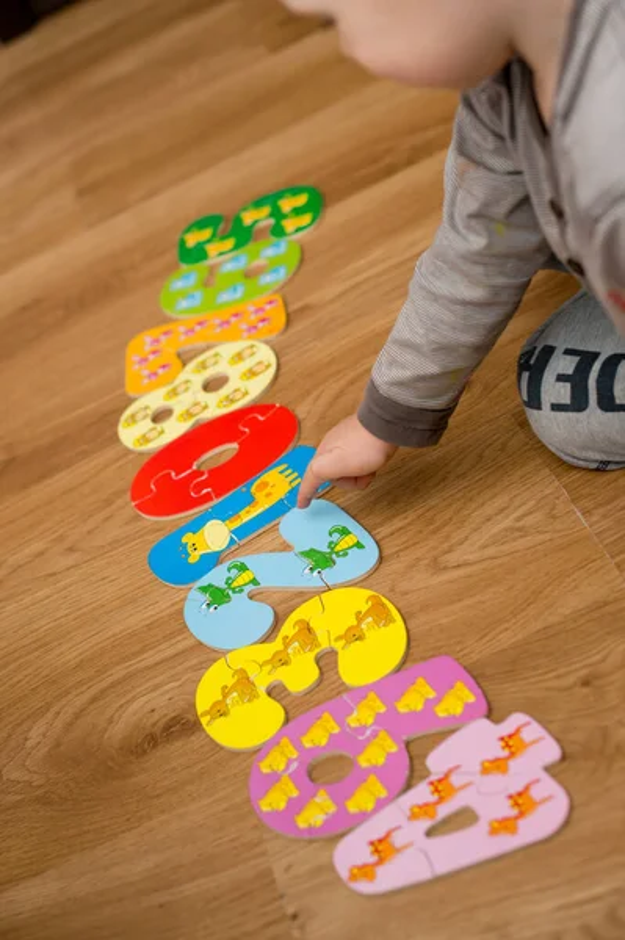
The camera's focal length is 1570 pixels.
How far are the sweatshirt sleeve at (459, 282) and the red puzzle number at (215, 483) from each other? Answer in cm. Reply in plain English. ~27.0 cm
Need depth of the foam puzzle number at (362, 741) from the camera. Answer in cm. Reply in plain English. That's 99.0 cm.
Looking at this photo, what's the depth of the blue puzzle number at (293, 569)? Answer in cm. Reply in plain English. Roughly 109.1 cm from the viewpoint.
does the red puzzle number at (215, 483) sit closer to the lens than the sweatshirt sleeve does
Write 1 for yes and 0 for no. 0
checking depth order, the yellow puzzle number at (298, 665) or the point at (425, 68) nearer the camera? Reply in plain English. It's the point at (425, 68).
